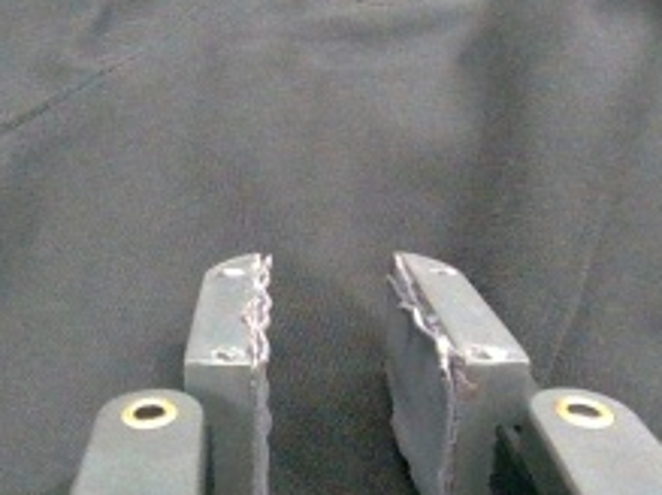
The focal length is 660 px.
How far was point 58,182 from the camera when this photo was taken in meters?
0.145

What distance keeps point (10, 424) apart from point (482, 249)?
0.309ft

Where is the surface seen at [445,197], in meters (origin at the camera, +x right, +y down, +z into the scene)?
(0.024, -0.011, 0.144)

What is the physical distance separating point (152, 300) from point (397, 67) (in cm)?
8.9

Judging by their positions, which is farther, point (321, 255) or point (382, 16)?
point (382, 16)

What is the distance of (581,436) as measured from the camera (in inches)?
2.61

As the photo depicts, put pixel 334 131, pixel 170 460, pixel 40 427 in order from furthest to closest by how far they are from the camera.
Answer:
pixel 334 131, pixel 40 427, pixel 170 460

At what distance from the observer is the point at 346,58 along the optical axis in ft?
0.571

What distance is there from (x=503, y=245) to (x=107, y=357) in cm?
8.0

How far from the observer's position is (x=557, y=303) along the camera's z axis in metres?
0.131

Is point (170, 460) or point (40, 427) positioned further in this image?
point (40, 427)

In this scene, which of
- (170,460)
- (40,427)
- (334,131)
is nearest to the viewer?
(170,460)

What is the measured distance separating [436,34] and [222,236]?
85mm

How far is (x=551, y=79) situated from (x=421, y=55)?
33mm

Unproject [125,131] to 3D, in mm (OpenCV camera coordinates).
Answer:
(-50, -28, 157)

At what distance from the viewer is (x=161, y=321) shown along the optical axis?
12.3 cm

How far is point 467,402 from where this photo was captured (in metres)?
0.075

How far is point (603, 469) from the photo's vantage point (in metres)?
0.062

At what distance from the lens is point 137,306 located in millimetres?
125

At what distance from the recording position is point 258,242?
134 mm

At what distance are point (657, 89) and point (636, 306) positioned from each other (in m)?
0.066

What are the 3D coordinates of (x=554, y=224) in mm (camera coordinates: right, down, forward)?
(44, -4, 137)

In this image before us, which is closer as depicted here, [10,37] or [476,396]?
[476,396]
